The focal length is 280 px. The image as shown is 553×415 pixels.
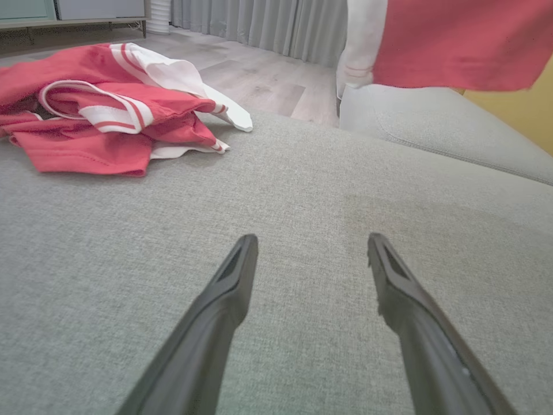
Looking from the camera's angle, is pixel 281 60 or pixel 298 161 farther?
pixel 281 60

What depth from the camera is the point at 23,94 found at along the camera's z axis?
246 millimetres

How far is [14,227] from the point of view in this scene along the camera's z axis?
18.2 centimetres

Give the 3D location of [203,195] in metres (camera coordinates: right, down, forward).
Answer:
(-0.055, -0.009, 0.225)

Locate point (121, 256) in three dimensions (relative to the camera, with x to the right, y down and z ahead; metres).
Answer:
(-0.090, 0.029, 0.174)

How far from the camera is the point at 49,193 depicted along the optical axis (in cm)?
20.8

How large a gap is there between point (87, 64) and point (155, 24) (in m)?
3.145

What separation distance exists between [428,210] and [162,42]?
2967mm

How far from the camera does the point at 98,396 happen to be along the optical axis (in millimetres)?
121

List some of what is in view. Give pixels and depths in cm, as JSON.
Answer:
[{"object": "seat", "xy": [280, 192], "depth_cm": 24.0}, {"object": "hanging garment", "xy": [461, 40], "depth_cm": 18.0}]

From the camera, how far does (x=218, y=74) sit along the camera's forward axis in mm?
2066

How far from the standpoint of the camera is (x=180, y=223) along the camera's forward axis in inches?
7.81

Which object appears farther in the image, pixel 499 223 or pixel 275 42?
pixel 275 42

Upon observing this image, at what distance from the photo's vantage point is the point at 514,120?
0.957 metres

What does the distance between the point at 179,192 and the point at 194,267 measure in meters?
0.073

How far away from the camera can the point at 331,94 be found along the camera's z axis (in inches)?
88.46

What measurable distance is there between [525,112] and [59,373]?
1327 millimetres

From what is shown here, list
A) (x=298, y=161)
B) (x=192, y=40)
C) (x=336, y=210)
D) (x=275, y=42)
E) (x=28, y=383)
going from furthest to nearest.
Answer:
(x=275, y=42) > (x=192, y=40) > (x=298, y=161) > (x=336, y=210) > (x=28, y=383)
